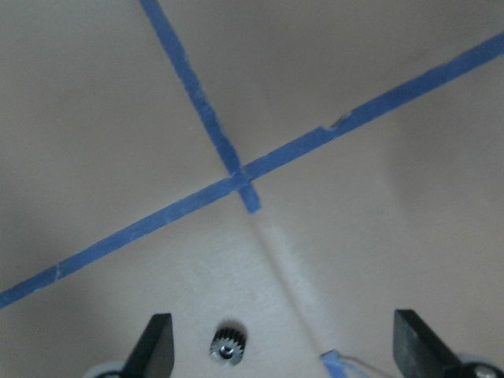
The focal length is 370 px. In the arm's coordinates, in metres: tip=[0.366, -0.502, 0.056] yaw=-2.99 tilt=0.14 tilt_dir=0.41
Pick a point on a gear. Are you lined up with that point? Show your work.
Gear: at (228, 344)
Where the gripper would land: (287, 267)
Offset right in the picture: about -0.037 m
Offset up in the picture: about -0.051 m
Picture right, in the arm's axes = (cos(yaw), sin(yaw)) = (cos(-2.99), sin(-2.99)) = (-0.989, -0.151)
Picture up, in the arm's axes = (-sin(yaw), cos(yaw)) = (0.151, -0.989)
Move = offset right * picture right + offset up * picture up = -0.037 * (-0.989, -0.151) + (-0.051) * (0.151, -0.989) = (0.029, 0.056) m
Target = tip + move = (0.366, -0.502) + (0.029, 0.056) = (0.395, -0.446) m
Length of the move = sqrt(0.029^2 + 0.056^2) = 0.063 m
Lined up (within 0.02 m)? 0.063 >= 0.02, so no
